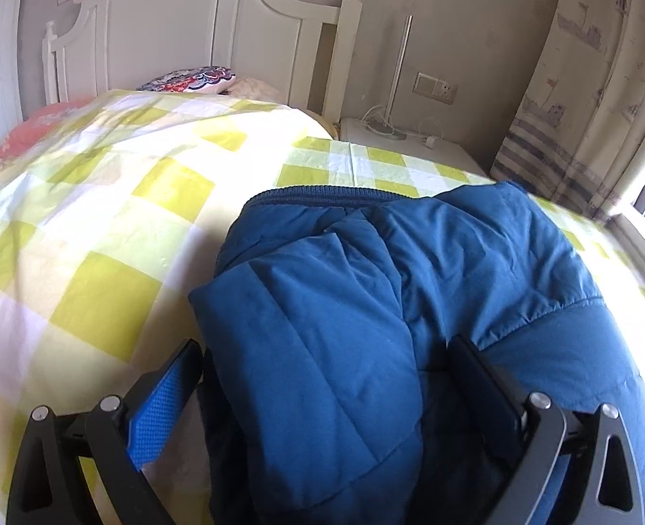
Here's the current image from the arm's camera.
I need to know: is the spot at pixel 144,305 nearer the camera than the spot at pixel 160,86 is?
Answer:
Yes
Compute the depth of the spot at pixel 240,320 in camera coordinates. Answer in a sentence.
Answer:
The spot at pixel 240,320 sits 92 mm from the camera.
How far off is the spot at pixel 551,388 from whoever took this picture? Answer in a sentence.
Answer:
The camera is separated from the spot at pixel 551,388 by 80 mm.
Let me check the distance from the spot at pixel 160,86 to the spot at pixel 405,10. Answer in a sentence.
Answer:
Going straight from the spot at pixel 160,86 to the spot at pixel 405,10 covers 884 mm.
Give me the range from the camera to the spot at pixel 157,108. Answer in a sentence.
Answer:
From the lens, the spot at pixel 157,108 is about 294 mm away.
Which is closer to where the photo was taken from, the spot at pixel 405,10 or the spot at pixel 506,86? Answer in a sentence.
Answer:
In the comparison between the spot at pixel 405,10 and the spot at pixel 506,86, the closer to the camera is the spot at pixel 405,10.
